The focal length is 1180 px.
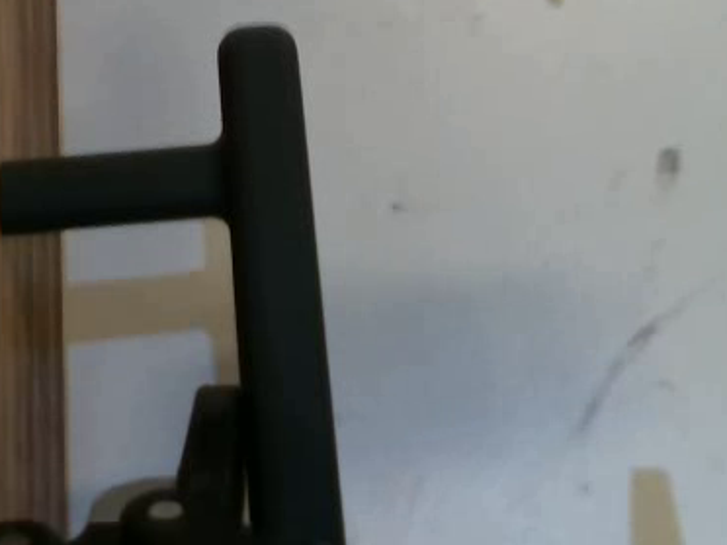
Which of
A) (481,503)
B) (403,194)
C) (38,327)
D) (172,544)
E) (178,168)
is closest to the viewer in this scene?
(172,544)

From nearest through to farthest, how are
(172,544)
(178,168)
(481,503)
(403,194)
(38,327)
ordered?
1. (172,544)
2. (178,168)
3. (38,327)
4. (481,503)
5. (403,194)

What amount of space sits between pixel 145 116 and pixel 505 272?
0.092 metres

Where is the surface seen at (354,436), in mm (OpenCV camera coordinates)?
(-2, 35, 257)

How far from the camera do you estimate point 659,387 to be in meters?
0.261

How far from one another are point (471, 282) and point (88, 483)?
0.311 ft

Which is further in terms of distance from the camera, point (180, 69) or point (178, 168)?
point (180, 69)

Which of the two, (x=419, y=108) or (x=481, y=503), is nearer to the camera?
(x=481, y=503)

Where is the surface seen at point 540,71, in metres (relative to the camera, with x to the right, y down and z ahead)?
(0.042, -0.048, 0.283)

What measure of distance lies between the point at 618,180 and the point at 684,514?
0.074 metres

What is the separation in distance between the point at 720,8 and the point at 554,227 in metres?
0.069

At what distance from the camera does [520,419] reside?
10.17 inches

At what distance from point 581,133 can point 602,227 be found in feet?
0.076

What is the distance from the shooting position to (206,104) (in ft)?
0.919

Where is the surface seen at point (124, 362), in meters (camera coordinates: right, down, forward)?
(-0.053, 0.020, 0.262)

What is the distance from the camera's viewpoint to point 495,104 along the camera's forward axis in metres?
0.280

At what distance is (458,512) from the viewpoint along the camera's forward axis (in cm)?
25.3

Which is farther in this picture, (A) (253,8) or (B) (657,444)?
(A) (253,8)

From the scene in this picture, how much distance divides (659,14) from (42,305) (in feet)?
0.525

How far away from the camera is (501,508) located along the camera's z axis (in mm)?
253

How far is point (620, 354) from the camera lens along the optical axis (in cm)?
26.3

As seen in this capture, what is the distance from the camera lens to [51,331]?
0.249 metres

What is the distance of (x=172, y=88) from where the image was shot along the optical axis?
0.281 meters
